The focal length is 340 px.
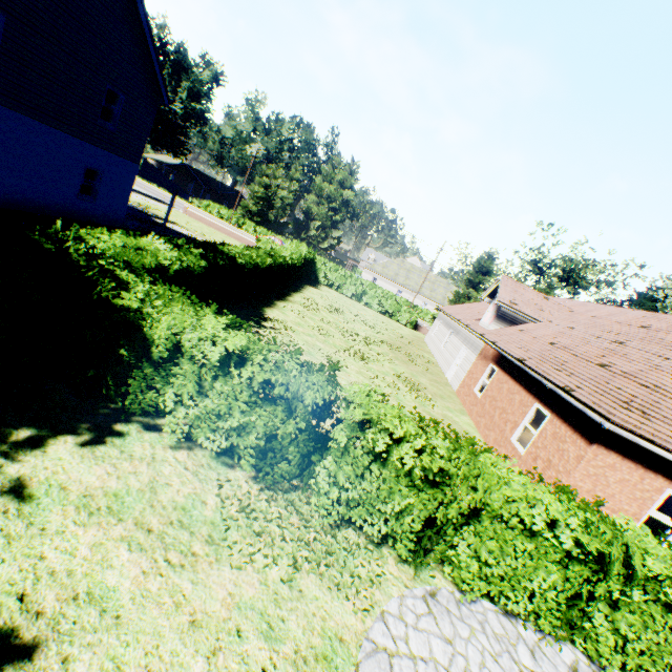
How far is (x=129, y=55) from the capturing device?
48.2 ft

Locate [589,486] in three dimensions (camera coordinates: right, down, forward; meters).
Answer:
(6.52, 3.87, 8.63)

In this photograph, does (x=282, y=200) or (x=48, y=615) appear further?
(x=282, y=200)

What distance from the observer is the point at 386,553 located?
5.79 m

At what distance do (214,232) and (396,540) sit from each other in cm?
3619

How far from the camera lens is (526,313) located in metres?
18.4

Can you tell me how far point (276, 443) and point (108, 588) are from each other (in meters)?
2.53

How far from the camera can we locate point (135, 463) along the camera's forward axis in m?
5.16

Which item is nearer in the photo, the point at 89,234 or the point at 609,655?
the point at 609,655

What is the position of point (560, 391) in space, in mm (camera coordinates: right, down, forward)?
(6860, 1687, 10281)

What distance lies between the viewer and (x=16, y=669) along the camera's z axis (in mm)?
2803

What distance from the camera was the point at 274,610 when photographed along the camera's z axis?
13.6ft

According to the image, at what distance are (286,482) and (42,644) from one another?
3456mm

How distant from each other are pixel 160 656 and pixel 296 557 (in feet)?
6.57

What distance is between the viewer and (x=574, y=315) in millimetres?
18016

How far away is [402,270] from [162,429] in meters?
60.6

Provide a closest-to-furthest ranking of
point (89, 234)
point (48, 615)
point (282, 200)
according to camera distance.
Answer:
point (48, 615) → point (89, 234) → point (282, 200)

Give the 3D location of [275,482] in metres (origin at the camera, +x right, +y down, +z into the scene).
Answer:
(-1.10, 2.68, 6.14)

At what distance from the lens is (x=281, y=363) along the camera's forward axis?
5770mm

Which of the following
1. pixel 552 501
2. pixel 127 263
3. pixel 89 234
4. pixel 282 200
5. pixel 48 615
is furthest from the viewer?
pixel 282 200

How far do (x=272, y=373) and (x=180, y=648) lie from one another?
3161 millimetres

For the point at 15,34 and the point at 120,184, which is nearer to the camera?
the point at 15,34

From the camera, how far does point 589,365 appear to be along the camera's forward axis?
1125 centimetres
